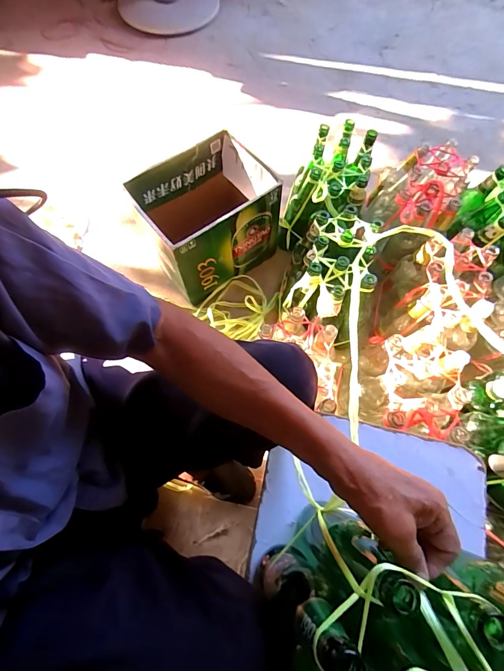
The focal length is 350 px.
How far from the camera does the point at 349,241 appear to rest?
2.357 feet

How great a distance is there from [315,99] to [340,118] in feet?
0.42

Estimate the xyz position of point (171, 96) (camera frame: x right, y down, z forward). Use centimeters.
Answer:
(-28.5, -84.3, 123.6)

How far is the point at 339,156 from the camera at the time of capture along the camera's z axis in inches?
32.04

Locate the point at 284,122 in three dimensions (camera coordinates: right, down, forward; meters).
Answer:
(0.108, -0.713, 1.176)

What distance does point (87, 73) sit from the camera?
1.24m

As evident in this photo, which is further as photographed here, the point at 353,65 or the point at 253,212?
the point at 353,65

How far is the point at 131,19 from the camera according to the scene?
1.27 metres

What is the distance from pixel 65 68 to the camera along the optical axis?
48.37 inches

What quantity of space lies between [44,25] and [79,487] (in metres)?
1.66

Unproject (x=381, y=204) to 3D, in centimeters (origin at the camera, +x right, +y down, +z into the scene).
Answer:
(33.2, -33.6, 90.1)

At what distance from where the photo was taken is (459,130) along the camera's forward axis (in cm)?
113.8

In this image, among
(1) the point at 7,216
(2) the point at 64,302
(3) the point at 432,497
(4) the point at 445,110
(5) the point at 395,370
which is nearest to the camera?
(1) the point at 7,216

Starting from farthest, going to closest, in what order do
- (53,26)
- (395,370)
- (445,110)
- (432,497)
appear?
(53,26) > (445,110) > (395,370) > (432,497)

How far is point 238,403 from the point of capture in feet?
1.17

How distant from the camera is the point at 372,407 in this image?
67.2 centimetres

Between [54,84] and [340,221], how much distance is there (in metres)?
1.22

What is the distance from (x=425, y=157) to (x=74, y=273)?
846 millimetres

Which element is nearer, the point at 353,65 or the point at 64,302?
the point at 64,302

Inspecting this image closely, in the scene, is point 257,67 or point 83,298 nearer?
point 83,298

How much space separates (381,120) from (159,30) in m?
0.85

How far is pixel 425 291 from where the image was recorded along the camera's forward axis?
0.70 metres

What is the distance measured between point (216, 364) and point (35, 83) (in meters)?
1.49
